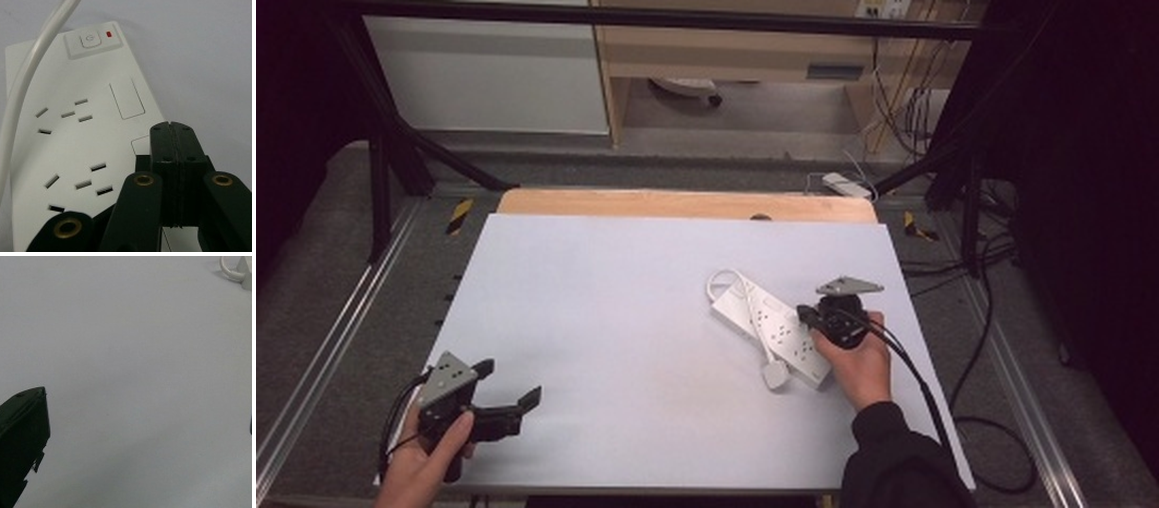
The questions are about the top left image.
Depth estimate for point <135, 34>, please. Around 8.3 inches
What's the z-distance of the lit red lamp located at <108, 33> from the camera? Around 6.8 inches
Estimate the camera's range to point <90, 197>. Around 4.4 inches
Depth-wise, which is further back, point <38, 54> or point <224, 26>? Point <224, 26>
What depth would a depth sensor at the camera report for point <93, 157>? Around 4.9 inches
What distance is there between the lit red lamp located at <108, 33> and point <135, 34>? Around 1.8 inches
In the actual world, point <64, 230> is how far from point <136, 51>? Around 6.5 inches
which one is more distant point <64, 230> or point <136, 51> Point <136, 51>
